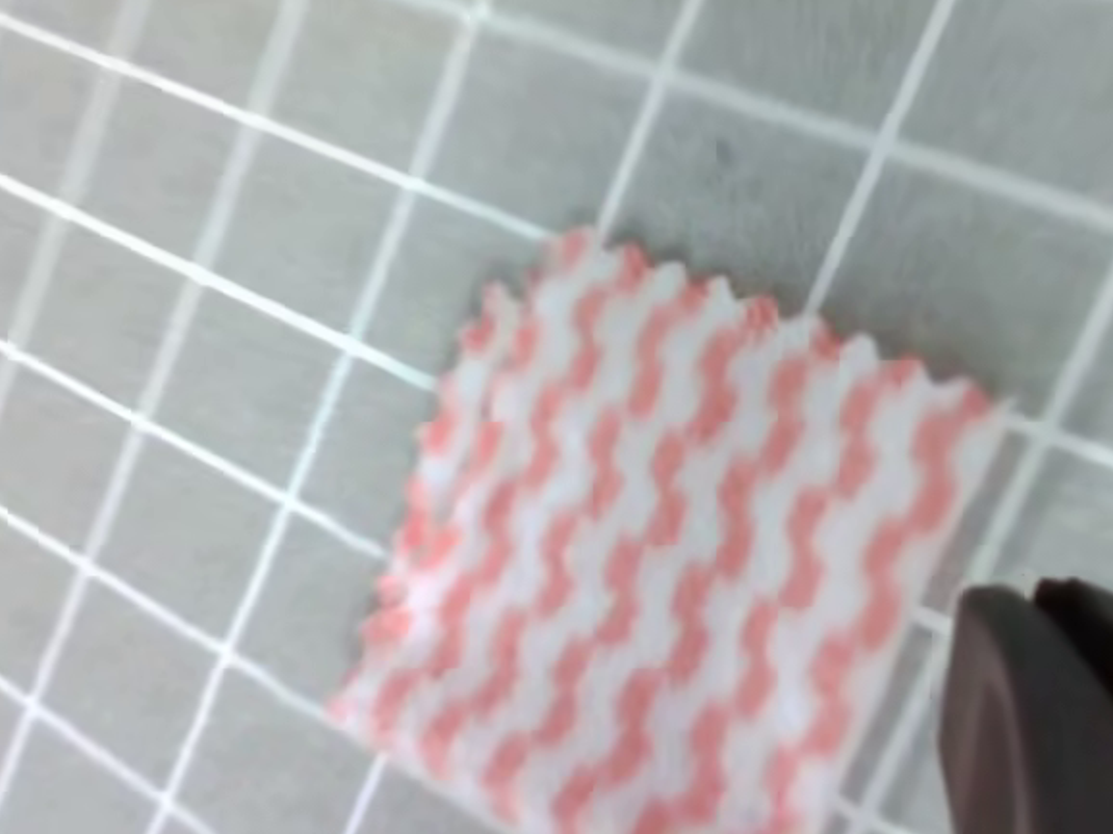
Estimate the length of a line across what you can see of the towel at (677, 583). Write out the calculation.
Physical size ≈ 10.9 cm
Endpoints: (412, 471), (888, 672)
Size in pixels = √((888 - 412)² + (672 - 471)²) = 517 px
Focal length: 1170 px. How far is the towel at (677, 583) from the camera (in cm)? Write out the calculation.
Depth = focal length · physical size / size in pixels = 1170 · 10.9 / 517 = 24.7 cm
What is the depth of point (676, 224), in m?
0.239
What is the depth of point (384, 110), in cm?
26.9
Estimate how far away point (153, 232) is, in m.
0.295
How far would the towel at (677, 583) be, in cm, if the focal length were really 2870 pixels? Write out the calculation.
Depth = focal length · physical size / size in pixels = 2870 · 10.9 / 517 = 60.5 cm
